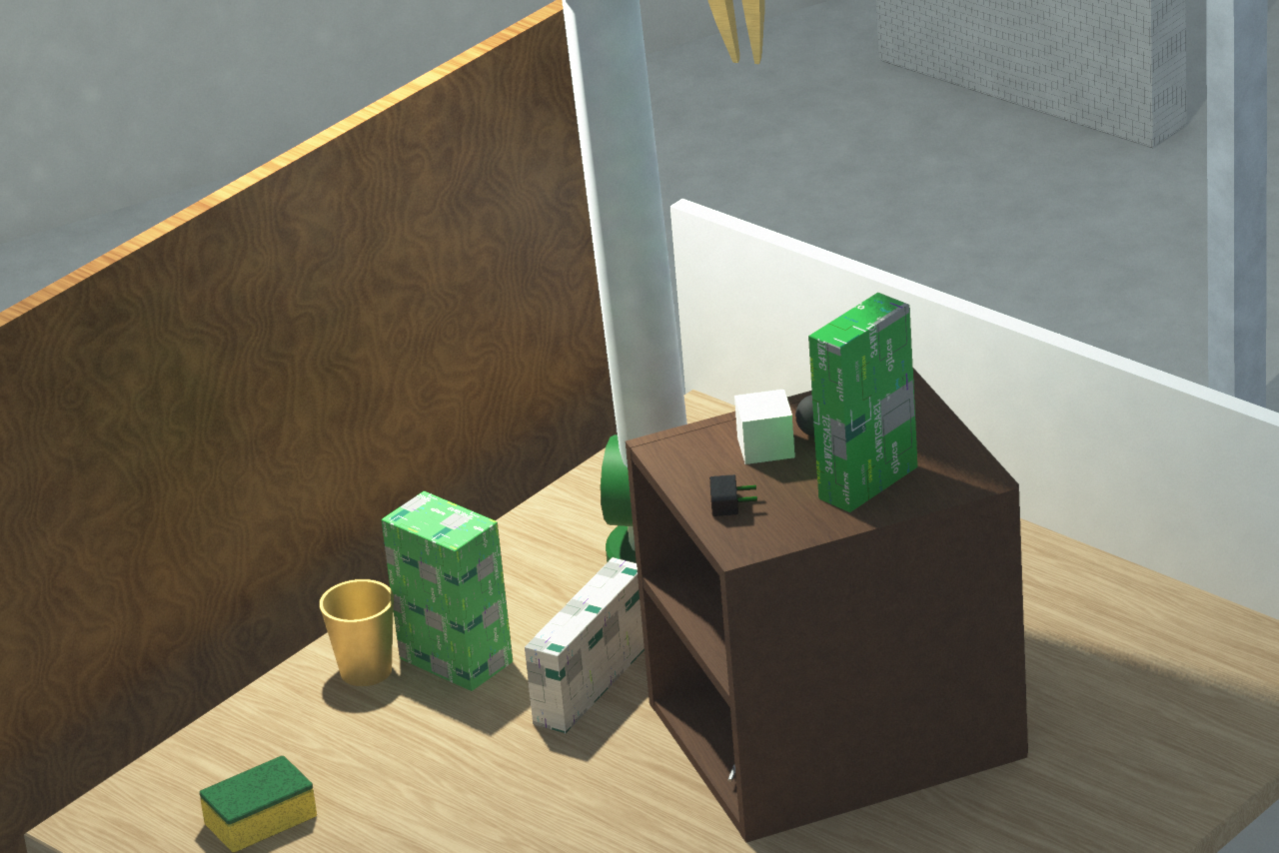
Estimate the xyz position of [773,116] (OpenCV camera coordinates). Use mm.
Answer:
(221, -509, 6907)

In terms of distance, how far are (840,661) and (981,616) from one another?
0.467ft

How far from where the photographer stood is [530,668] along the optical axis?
405.3 cm

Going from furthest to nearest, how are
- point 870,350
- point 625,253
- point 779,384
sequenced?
1. point 779,384
2. point 625,253
3. point 870,350

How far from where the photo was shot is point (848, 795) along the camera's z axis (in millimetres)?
3926

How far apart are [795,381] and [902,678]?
661mm

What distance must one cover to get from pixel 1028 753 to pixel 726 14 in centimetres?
94.1

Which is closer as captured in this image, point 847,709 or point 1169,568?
point 847,709

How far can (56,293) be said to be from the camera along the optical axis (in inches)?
154.43

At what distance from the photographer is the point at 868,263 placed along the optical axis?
6475 mm

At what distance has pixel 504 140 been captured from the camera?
14.241 feet

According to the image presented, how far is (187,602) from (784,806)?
2.215 ft

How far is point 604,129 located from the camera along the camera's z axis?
3.952 metres

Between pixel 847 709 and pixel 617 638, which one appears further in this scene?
pixel 617 638

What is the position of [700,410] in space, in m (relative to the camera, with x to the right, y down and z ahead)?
(0.067, -0.018, 4.559)

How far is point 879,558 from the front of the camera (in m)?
3.804

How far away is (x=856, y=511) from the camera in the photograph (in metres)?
3.813
